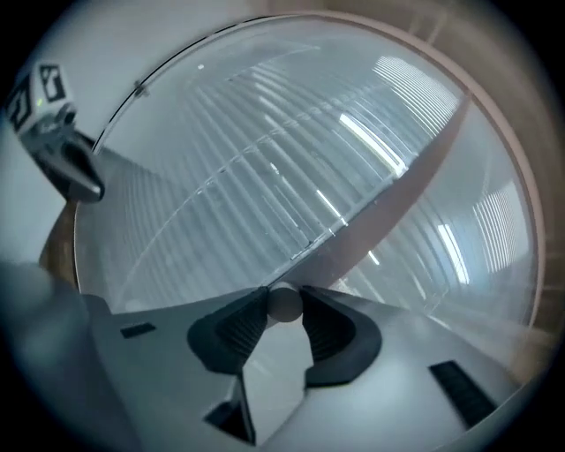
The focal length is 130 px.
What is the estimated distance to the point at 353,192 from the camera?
14.3 centimetres

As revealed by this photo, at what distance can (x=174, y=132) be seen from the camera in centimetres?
20.5

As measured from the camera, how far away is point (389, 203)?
0.12 m

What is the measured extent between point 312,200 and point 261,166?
0.259ft

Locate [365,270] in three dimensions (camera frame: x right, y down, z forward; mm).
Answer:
(89, 51, 128)

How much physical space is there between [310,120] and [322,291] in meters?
0.22

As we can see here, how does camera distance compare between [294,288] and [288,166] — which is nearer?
[294,288]

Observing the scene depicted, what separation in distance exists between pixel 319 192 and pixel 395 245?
11.0 centimetres

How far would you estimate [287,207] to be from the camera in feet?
0.50

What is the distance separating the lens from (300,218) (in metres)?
0.15

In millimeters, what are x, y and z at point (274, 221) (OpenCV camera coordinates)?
(-10, -3, 151)

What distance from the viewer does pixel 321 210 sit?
0.477 ft

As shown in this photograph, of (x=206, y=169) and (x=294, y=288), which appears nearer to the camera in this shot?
(x=294, y=288)

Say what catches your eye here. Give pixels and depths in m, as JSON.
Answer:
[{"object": "small round knob", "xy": [284, 303], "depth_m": 0.109}]

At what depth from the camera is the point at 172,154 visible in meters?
0.20

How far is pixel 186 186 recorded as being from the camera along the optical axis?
178 mm

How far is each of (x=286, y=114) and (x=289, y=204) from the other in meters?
0.15

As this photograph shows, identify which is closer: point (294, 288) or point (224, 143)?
point (294, 288)
